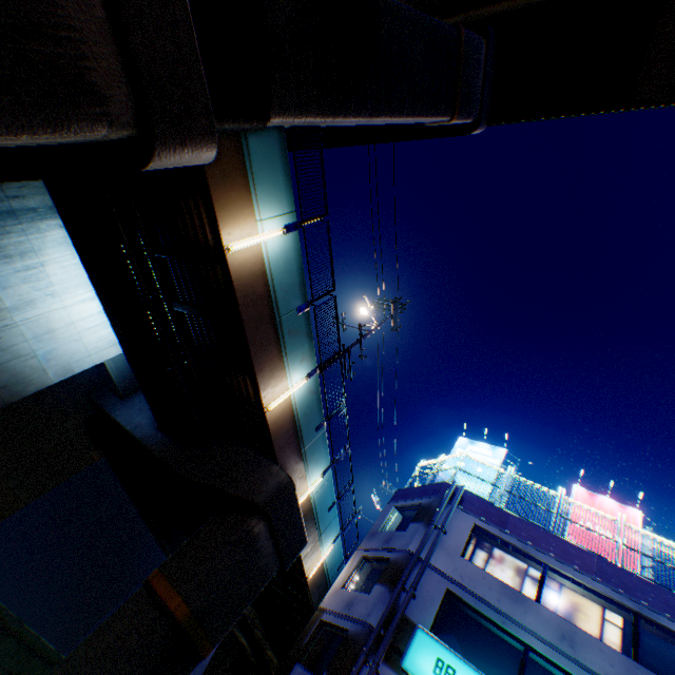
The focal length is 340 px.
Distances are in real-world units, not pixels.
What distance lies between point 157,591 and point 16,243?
39.7ft

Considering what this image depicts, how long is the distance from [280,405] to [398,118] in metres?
10.5

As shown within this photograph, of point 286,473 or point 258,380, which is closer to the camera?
point 258,380

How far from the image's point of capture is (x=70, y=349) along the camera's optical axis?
1361 centimetres

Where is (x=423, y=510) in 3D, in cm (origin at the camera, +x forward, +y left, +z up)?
(1542, -393, -793)

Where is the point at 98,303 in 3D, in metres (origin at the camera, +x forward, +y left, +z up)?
(14.01, 9.91, 1.42)

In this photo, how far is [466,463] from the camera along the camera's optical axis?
62.2 ft

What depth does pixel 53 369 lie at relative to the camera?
13.3m

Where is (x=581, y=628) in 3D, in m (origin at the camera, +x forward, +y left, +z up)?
(11.69, -8.46, -10.06)

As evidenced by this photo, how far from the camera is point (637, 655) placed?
34.8 ft

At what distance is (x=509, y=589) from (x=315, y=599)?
962cm

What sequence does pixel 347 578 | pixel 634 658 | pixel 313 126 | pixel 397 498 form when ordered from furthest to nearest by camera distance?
pixel 397 498 → pixel 347 578 → pixel 634 658 → pixel 313 126

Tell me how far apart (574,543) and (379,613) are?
8.28 m

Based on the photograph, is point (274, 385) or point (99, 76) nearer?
point (99, 76)

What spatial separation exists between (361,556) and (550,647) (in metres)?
7.53

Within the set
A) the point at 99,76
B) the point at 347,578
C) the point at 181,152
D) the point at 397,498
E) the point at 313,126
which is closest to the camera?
the point at 99,76

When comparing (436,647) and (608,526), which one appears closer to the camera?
(436,647)

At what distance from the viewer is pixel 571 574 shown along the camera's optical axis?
12.6 m

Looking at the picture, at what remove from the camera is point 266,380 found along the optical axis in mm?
10344

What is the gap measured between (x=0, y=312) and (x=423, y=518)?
18138 millimetres

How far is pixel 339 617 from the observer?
13062 mm

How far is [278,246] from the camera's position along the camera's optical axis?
9406 mm

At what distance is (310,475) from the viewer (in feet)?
44.8
